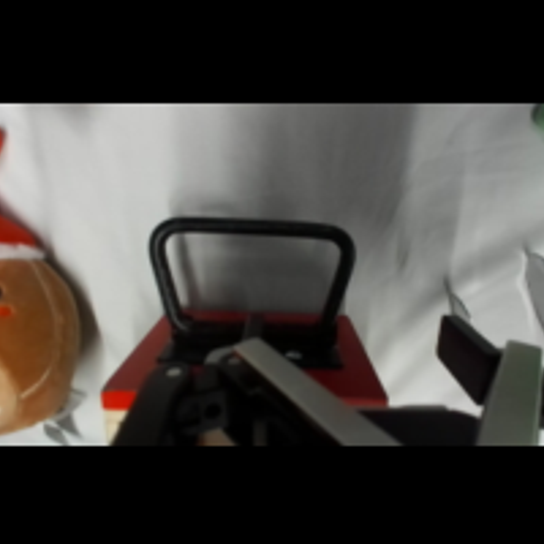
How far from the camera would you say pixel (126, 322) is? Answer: 9.3 inches
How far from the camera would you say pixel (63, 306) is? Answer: 8.0 inches
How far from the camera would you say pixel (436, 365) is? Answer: 9.4 inches
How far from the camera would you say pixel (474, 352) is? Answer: 4.6 inches
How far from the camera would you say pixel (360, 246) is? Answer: 8.5 inches
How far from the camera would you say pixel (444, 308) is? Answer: 8.9 inches
